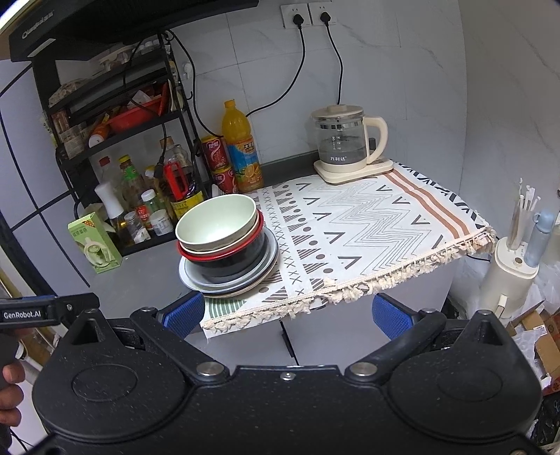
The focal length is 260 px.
the green bowl at pixel column 217, row 224 depth from viewpoint - 19.8 inches
the cream appliance at pixel column 507, row 280 z distance from camera - 24.9 inches
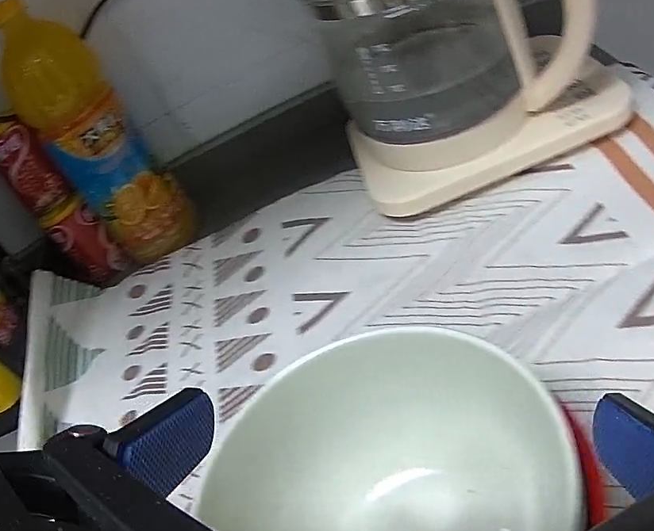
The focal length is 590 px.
the point at column 206, row 328 depth from viewpoint - 17.8 inches
the point at column 12, row 467 z distance from camera - 3.3 inches
